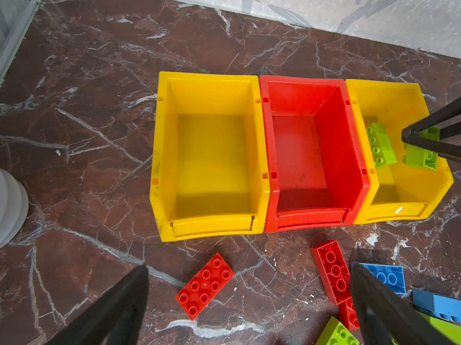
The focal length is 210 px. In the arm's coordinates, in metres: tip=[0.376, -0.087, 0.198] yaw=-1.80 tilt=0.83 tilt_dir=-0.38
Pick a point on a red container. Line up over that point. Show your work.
Red container: pixel (320, 184)
Where the gripper would land: (222, 255)
Gap right in the image ≈ 0.145 m
Gap up in the image ≈ 0.090 m
Image right, in the arm's axes = (cos(yaw), sin(yaw)) = (cos(-1.80), sin(-1.80)) = (-0.227, -0.974)
Image up, in the arm's axes = (-sin(yaw), cos(yaw)) = (0.974, -0.227)
Move = gap right × image right + gap up × image up = 0.145 × (-0.227, -0.974) + 0.090 × (0.974, -0.227) = (0.055, -0.162) m
New position = tip + move = (0.376, -0.087) + (0.055, -0.162) = (0.431, -0.249) m
Length of the move = √(0.055² + (-0.162)²) = 0.171 m
Already lined up (within 0.02 m)? 0.171 ≥ 0.02, so no
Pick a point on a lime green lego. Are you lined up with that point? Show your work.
Lime green lego: pixel (383, 155)
Where the gripper would land: (222, 255)
Gap right in the image ≈ 0.235 m
Gap up in the image ≈ 0.128 m
Image right, in the arm's axes = (cos(yaw), sin(yaw)) = (cos(-1.80), sin(-1.80)) = (-0.227, -0.974)
Image up, in the arm's axes = (-sin(yaw), cos(yaw)) = (0.974, -0.227)
Move = gap right × image right + gap up × image up = 0.235 × (-0.227, -0.974) + 0.128 × (0.974, -0.227) = (0.071, -0.258) m
New position = tip + move = (0.376, -0.087) + (0.071, -0.258) = (0.447, -0.345) m
Length of the move = √(0.071² + (-0.258)²) = 0.268 m
Lined up (within 0.02 m)? 0.268 ≥ 0.02, so no
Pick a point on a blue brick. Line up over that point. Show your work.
Blue brick: pixel (443, 307)
Where the gripper would land: (222, 255)
Gap right in the image ≈ 0.281 m
Gap up in the image ≈ -0.061 m
Image right, in the arm's axes = (cos(yaw), sin(yaw)) = (cos(-1.80), sin(-1.80)) = (-0.227, -0.974)
Image up, in the arm's axes = (-sin(yaw), cos(yaw)) = (0.974, -0.227)
Move = gap right × image right + gap up × image up = 0.281 × (-0.227, -0.974) + (-0.061) × (0.974, -0.227) = (-0.123, -0.260) m
New position = tip + move = (0.376, -0.087) + (-0.123, -0.260) = (0.253, -0.347) m
Length of the move = √((-0.123)² + (-0.260)²) = 0.288 m
Already lined up (within 0.02 m)? 0.288 ≥ 0.02, so no
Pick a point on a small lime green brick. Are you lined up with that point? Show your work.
Small lime green brick: pixel (420, 158)
Where the gripper would land: (222, 255)
Gap right in the image ≈ 0.240 m
Gap up in the image ≈ 0.105 m
Image right, in the arm's axes = (cos(yaw), sin(yaw)) = (cos(-1.80), sin(-1.80)) = (-0.227, -0.974)
Image up, in the arm's axes = (-sin(yaw), cos(yaw)) = (0.974, -0.227)
Move = gap right × image right + gap up × image up = 0.240 × (-0.227, -0.974) + 0.105 × (0.974, -0.227) = (0.048, -0.258) m
New position = tip + move = (0.376, -0.087) + (0.048, -0.258) = (0.424, -0.345) m
Length of the move = √(0.048² + (-0.258)²) = 0.262 m
Lined up (within 0.02 m)? 0.262 ≥ 0.02, so no
